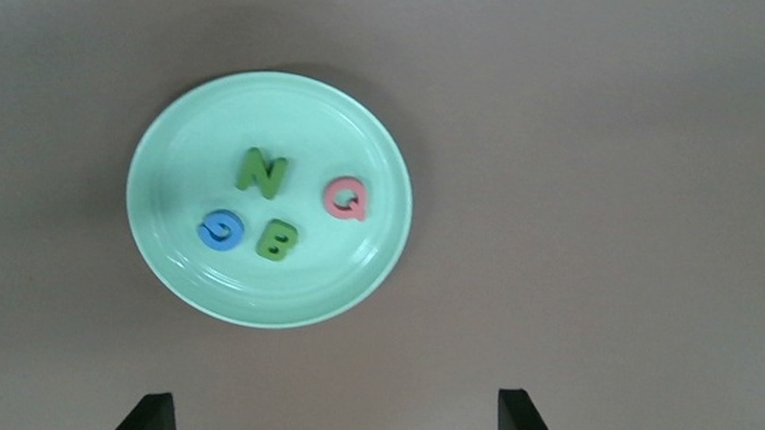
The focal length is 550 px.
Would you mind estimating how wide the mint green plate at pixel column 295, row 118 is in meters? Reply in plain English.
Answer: Side to side, the width of the mint green plate at pixel column 295, row 118 is about 0.197 metres.
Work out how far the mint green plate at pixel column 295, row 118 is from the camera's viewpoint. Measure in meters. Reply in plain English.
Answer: The scene depth at the mint green plate at pixel column 295, row 118 is 0.384 metres.
